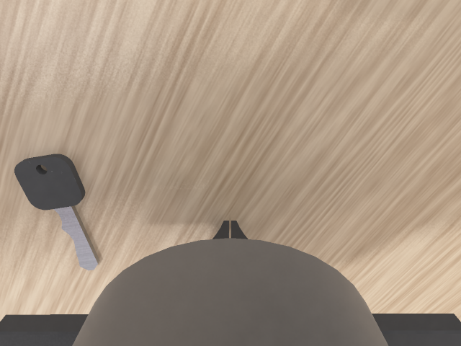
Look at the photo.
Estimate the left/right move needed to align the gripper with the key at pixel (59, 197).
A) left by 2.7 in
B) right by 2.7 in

A

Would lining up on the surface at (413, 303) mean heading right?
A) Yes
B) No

A

